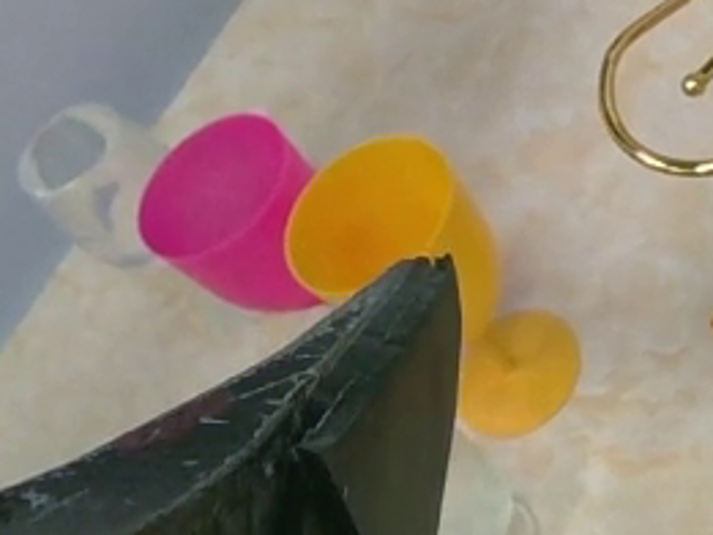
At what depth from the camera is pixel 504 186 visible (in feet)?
2.40

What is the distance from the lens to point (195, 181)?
62.6 centimetres

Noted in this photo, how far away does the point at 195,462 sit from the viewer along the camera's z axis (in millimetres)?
91

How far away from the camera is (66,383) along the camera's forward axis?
83.1 centimetres

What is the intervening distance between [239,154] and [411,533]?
504mm

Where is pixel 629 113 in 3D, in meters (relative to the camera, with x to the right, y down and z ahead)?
(0.167, -0.094, 0.713)

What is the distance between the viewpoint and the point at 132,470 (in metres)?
0.09

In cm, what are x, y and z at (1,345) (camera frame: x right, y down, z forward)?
(-23.9, 5.0, 93.3)

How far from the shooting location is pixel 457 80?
803 mm

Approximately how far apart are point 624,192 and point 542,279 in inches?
2.78

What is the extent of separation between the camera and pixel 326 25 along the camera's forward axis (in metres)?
0.90

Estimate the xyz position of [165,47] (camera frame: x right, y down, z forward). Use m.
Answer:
(-0.147, -0.179, 1.003)

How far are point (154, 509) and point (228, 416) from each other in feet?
0.07

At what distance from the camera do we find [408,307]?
127 millimetres

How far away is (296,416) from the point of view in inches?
3.89
